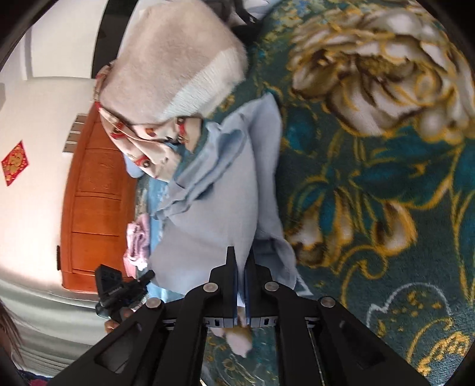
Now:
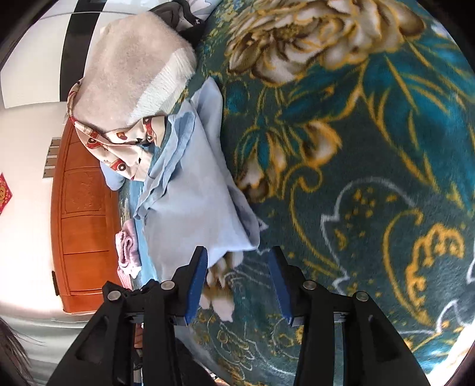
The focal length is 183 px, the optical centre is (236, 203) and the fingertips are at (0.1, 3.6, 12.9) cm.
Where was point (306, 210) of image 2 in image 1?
[358, 295]
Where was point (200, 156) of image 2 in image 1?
[242, 186]
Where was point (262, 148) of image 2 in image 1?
[327, 209]
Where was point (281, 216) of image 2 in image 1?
[330, 291]
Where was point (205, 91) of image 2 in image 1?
[262, 109]
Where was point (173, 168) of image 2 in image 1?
[204, 188]
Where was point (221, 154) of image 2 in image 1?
[273, 196]
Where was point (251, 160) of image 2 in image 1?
[310, 217]
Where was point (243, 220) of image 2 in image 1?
[280, 275]
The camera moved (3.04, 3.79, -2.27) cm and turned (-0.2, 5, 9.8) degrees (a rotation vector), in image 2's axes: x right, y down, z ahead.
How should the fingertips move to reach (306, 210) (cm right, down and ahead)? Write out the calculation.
Same point in image 1: (358, 295)
Lens distortion: too large to triangulate
Depth ≈ 11.2 cm
Right of the camera ≈ 4.5 cm
Down from the camera ≈ 0.5 cm
Offset = (right, down, depth) - fingertips = (4.5, 0.5, 11.2) - (0.1, 3.6, 12.9) = (4.4, -3.1, -1.7) cm
Is that point where the fingertips would close? no
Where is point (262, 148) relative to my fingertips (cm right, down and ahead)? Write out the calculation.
Same point in image 1: (327, 209)
Lens distortion: too large to triangulate
Depth ≈ 14.1 cm
Right of the camera ≈ 2.1 cm
Down from the camera ≈ -4.4 cm
Offset = (right, down, depth) - fingertips = (2.1, -4.4, 14.1) - (0.1, 3.6, 12.9) = (2.0, -8.0, 1.2) cm
Is that point where the fingertips would close? no
